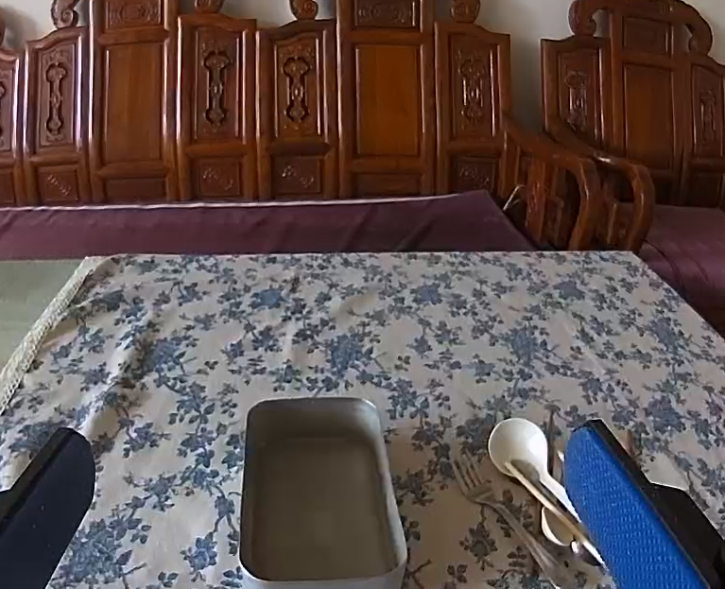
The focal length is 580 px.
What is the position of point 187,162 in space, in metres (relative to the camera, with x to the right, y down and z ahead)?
(-0.480, -0.363, 1.523)

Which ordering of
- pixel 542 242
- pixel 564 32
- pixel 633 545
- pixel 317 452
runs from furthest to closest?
pixel 564 32 → pixel 542 242 → pixel 317 452 → pixel 633 545

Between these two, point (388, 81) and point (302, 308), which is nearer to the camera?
point (302, 308)

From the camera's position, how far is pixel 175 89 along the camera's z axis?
147.0 centimetres

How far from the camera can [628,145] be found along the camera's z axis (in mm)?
1584

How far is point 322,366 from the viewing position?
2.268 feet

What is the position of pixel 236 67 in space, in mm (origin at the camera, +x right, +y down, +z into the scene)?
(-339, -617, 1472)

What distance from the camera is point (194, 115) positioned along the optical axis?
4.901ft

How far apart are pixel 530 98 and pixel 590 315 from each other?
1.011 meters

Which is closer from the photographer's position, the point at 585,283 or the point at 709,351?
the point at 709,351

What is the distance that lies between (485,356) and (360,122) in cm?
99.1

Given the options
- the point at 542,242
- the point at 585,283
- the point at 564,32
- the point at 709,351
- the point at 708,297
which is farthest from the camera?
the point at 564,32

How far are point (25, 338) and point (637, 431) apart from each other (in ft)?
2.554

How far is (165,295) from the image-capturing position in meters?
0.823

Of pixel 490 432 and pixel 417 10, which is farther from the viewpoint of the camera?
pixel 417 10

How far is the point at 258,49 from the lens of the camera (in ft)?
4.796

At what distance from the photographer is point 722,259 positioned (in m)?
1.213

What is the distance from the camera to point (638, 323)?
2.603 feet

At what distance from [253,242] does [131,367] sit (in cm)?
65.5

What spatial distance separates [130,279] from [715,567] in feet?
2.974

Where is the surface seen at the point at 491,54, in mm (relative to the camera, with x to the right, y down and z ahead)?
(369, -665, 1501)

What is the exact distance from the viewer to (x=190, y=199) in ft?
5.083

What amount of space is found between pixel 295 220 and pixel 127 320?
2.302 feet
